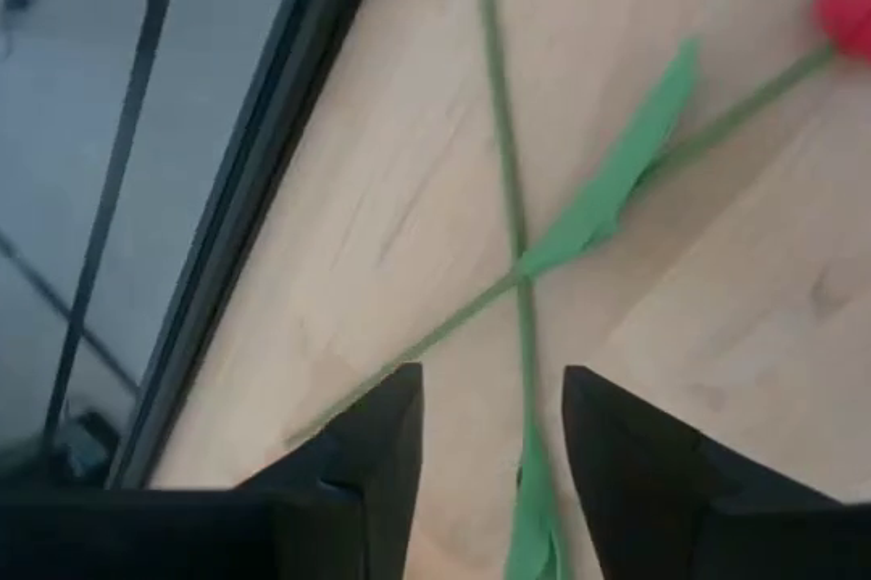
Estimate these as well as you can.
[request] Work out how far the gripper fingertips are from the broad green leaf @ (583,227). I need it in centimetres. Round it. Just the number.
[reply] 10
